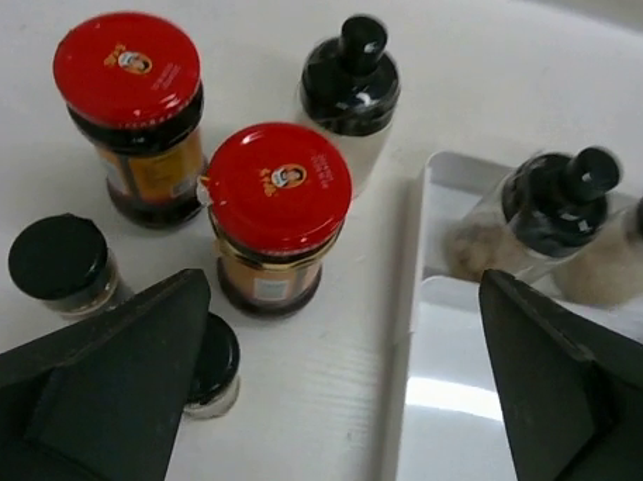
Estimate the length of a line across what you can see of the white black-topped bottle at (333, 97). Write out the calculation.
Real span: about 5.5 cm
Edges: (299, 89), (393, 113)
Span in the image = sqrt((393 - 299)^2 + (113 - 89)^2) = 97 px
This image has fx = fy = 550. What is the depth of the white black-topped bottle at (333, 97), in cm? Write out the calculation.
Distance from the camera = focal length * real span / span in the image = 550 * 5.5 / 97 = 31.2 cm
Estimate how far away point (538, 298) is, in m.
0.116
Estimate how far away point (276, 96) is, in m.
0.429
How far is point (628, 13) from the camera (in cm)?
56.8
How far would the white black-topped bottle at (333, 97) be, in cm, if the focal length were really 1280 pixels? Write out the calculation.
Distance from the camera = focal length * real span / span in the image = 1280 * 5.5 / 97 = 72.6 cm
